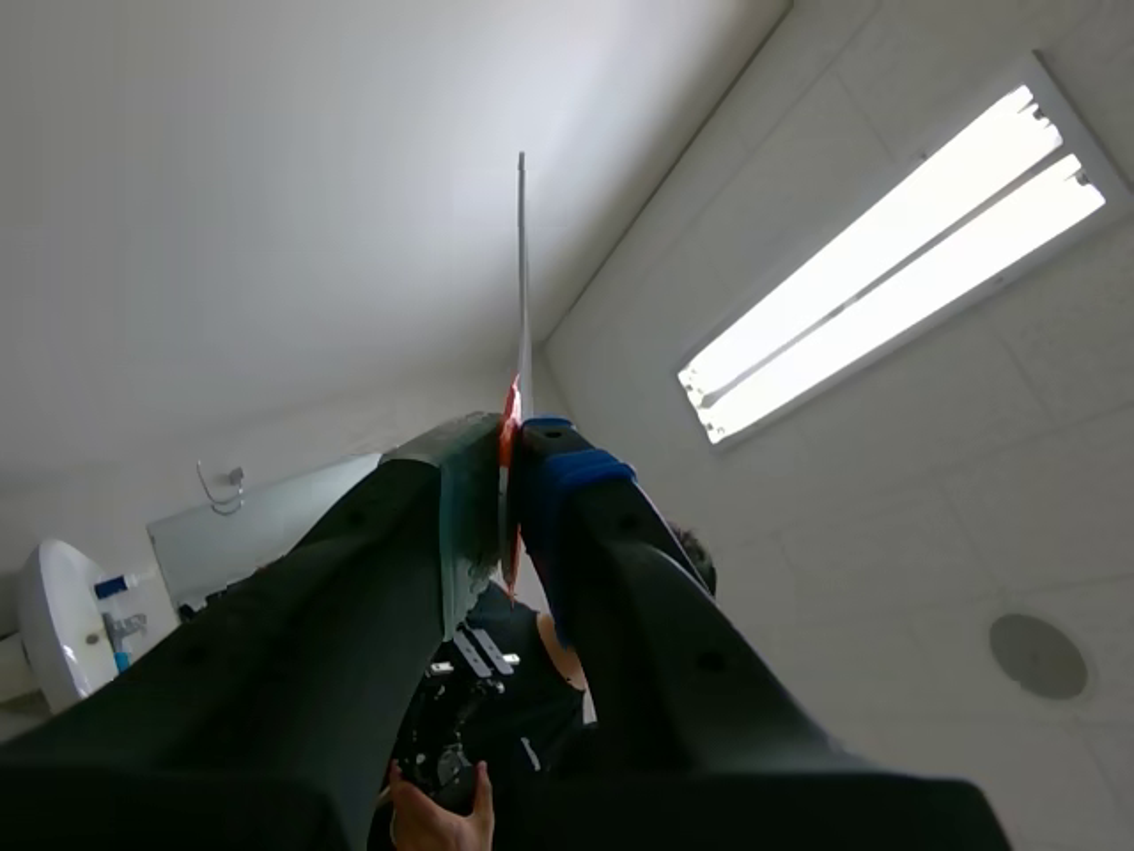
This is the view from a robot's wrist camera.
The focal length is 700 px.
the long ceiling light how wide 0.24 metres.
So how far away from us is the long ceiling light in this picture? 1.38 metres.
